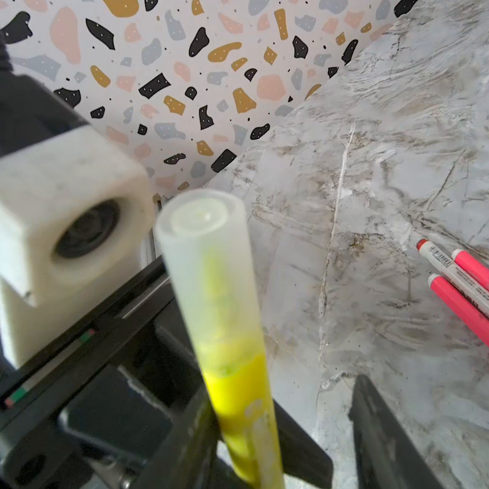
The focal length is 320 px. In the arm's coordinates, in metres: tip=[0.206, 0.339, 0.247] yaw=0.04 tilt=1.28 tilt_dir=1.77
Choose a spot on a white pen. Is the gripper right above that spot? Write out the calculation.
White pen: at (470, 288)
Where the gripper would land: (426, 481)
Error right in the image ≈ 0.079 m
Error up in the image ≈ 0.120 m
Image right, in the arm's axes = (cos(yaw), sin(yaw)) = (cos(0.04), sin(0.04)) = (0.999, 0.040)
Image up, in the arm's axes = (-sin(yaw), cos(yaw)) = (-0.040, 0.999)
Move = error right × image right + error up × image up = 0.079 × (0.999, 0.040) + 0.120 × (-0.040, 0.999) = (0.074, 0.123) m
Goal = tip + move = (0.206, 0.339) + (0.074, 0.123) = (0.280, 0.462) m
Length of the move = √(0.074² + 0.123²) = 0.144 m
Lined up (within 0.02 m)? 0.144 ≥ 0.02, so no
